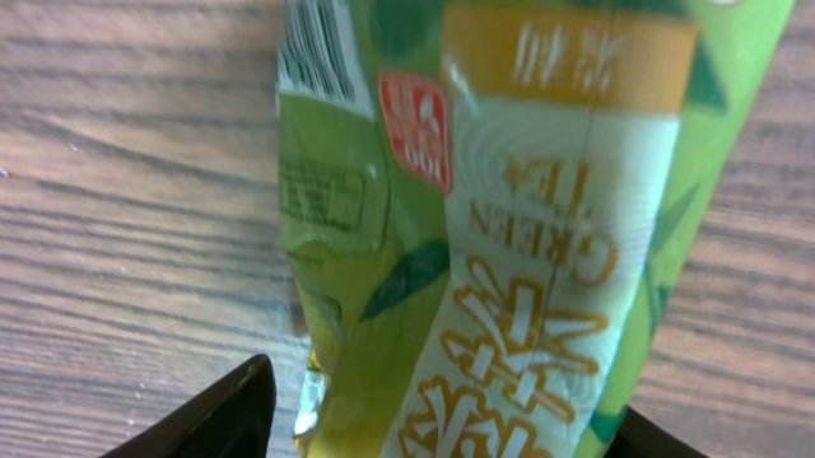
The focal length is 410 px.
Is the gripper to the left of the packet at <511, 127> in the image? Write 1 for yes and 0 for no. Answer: 1
